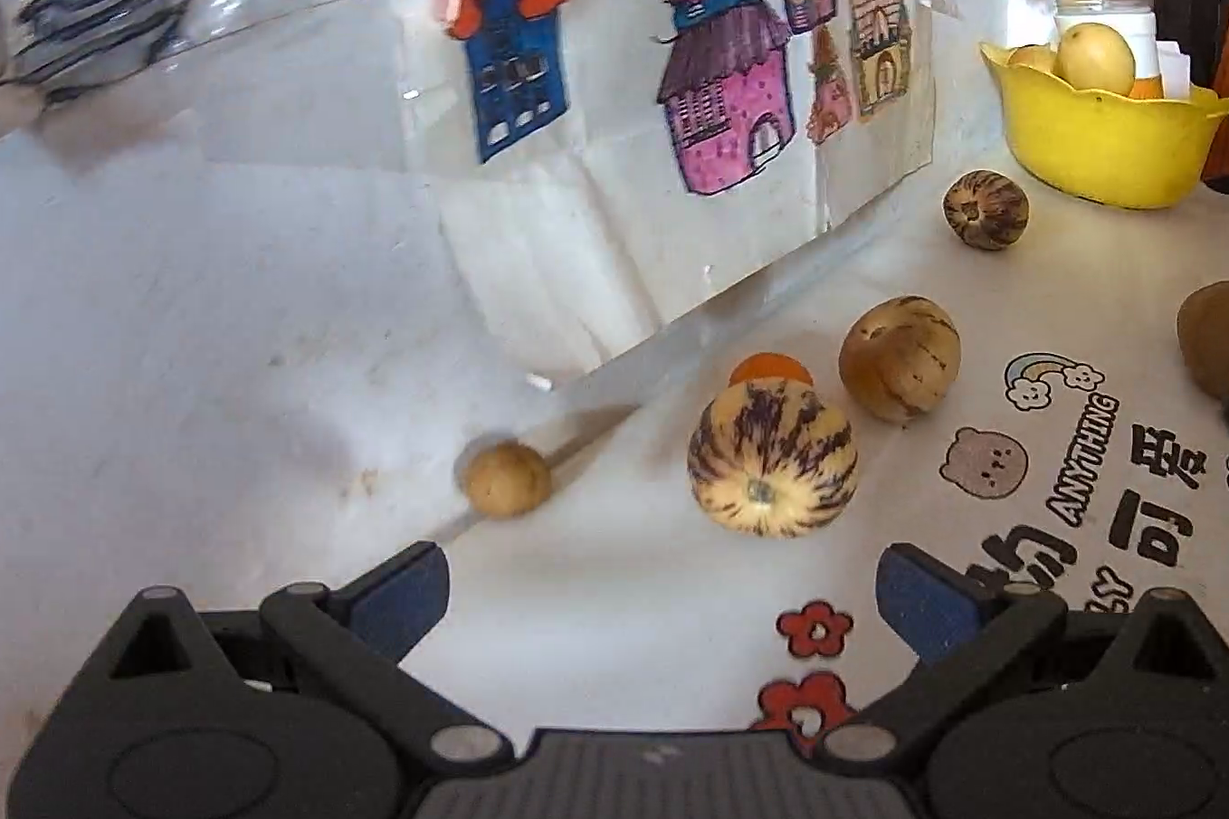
**Question:** If the image were wrongly displayed as its mirror image, which way would one look from the small round fruit at pixel (x=506, y=477) to find the purple-striped melon, left or right?
**Answer:** left

**Question:** If this were one lens of a stereo pair, which would show the larger disparity between left and right images: the tan striped fruit at pixel (x=899, y=355) or the dark striped fruit at pixel (x=984, y=210)?
**Answer:** the tan striped fruit

**Question:** Would a stick that only spans the distance from the camera to the dark striped fruit at pixel (x=984, y=210) be long enough to touch the purple-striped melon from the camera?
**Answer:** yes

**Question:** From the camera's view, which way should the dark striped fruit at pixel (x=984, y=210) not be slid if it is meant to get closer to the purple-striped melon sideways: right or left?
**Answer:** right

**Question:** If paint floods the photo upward from the bottom, does the dark striped fruit at pixel (x=984, y=210) stay clear of it longer than the small round fruit at pixel (x=506, y=477)?
**Answer:** yes

**Question:** If this image were a map with north pointing down, which of the dark striped fruit at pixel (x=984, y=210) or the purple-striped melon would lie further north?
**Answer:** the purple-striped melon

